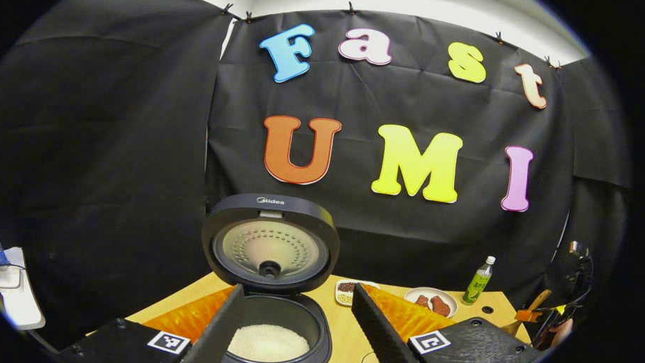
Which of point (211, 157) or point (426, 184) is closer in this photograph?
point (426, 184)

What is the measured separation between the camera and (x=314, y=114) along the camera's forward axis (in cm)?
80.3

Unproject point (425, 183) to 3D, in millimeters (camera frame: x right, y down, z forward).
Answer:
(375, 4, 760)

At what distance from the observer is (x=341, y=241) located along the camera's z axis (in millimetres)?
811

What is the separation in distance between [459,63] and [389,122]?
17.93 inches

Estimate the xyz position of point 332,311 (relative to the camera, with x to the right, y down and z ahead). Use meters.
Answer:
(0.033, 0.392, 0.505)

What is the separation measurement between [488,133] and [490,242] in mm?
492

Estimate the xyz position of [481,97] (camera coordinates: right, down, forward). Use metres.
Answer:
(0.640, -0.388, 0.668)

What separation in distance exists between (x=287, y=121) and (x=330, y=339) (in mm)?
780

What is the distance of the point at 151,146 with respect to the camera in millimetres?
653

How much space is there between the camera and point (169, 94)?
0.669 m

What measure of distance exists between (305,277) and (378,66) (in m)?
0.826

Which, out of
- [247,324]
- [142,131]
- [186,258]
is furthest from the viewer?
[186,258]

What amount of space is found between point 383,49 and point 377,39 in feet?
0.217

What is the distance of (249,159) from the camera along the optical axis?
2.778ft

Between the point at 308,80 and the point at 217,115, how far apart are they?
41.3 cm

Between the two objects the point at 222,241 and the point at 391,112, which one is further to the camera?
the point at 391,112

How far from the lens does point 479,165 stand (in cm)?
70.6

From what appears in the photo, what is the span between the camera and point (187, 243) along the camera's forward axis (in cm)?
80.9

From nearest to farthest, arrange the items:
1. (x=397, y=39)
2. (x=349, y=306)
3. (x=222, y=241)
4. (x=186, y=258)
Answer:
(x=222, y=241) < (x=349, y=306) < (x=397, y=39) < (x=186, y=258)

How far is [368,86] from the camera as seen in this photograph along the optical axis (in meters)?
0.759

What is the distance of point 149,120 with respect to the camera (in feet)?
2.063

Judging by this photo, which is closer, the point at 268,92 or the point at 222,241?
the point at 222,241
